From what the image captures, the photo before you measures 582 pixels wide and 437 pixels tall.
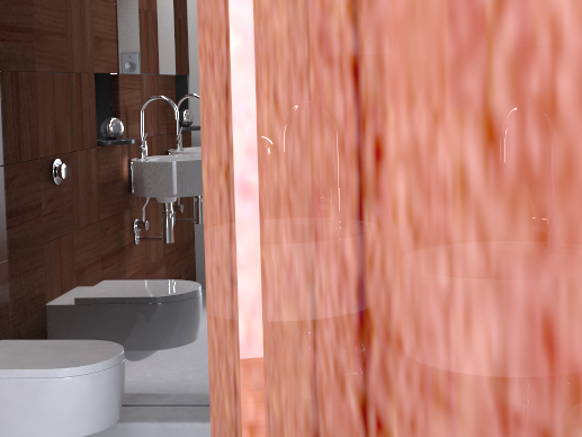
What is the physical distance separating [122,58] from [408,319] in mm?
3145

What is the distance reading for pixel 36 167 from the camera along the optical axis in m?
3.44

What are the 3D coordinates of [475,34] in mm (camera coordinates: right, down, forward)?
(48, -48, 253)

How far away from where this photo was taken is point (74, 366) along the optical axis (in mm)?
2878

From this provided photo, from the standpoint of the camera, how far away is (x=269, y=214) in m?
0.47

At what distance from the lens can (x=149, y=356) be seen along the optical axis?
347cm

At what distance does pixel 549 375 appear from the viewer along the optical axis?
0.23m

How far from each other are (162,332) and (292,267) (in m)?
3.07

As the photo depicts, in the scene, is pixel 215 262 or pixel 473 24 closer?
pixel 473 24

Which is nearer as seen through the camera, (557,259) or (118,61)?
(557,259)

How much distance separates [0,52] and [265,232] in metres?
3.14

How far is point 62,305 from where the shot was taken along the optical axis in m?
3.50

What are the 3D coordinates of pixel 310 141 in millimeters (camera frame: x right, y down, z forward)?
(8, -31, 400)

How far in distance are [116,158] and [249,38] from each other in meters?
2.96

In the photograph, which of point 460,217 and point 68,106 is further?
point 68,106

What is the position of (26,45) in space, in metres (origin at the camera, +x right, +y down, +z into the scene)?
(-0.88, -0.58, 3.39)

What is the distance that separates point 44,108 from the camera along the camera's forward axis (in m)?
3.41

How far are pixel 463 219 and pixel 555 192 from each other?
0.16 feet

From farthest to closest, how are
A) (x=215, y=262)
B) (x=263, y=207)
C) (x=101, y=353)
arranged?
1. (x=101, y=353)
2. (x=215, y=262)
3. (x=263, y=207)

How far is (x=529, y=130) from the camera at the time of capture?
0.76 ft

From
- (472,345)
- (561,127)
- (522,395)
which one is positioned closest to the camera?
(561,127)

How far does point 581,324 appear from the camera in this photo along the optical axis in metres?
0.22

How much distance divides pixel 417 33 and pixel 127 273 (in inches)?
127
